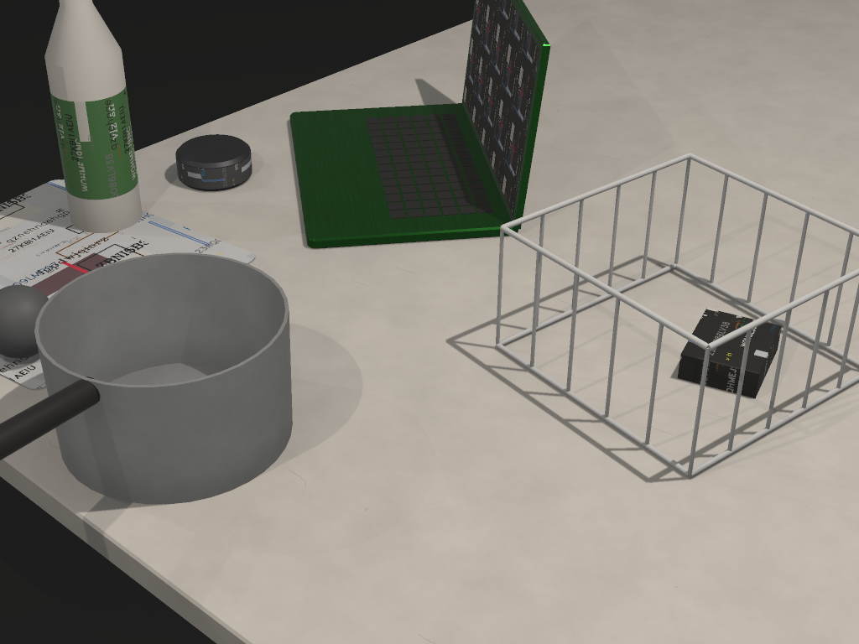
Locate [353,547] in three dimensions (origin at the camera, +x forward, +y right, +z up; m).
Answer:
(0.988, -0.057, -0.170)

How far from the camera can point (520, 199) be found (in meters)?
1.373

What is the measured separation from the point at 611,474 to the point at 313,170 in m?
0.597

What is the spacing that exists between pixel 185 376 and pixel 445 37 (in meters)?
0.893

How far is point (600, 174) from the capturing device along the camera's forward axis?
1521 millimetres

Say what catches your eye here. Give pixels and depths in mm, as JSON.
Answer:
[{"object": "pot", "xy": [158, 345], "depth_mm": 1171}, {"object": "ball", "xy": [19, 320], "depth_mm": 1153}]

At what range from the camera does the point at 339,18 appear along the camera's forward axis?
12.964ft

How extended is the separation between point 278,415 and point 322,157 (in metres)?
0.541

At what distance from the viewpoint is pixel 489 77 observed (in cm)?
151.1

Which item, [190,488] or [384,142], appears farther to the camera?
[384,142]

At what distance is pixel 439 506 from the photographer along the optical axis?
1029 millimetres

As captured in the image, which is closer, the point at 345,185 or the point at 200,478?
the point at 200,478

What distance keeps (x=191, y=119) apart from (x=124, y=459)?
242.9 centimetres

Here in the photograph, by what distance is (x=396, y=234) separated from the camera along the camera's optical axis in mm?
1375

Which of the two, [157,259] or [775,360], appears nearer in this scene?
[157,259]

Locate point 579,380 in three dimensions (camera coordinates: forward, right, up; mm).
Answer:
(1174, 134, -52)

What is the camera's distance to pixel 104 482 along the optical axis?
3.371ft

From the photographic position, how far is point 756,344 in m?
1.175
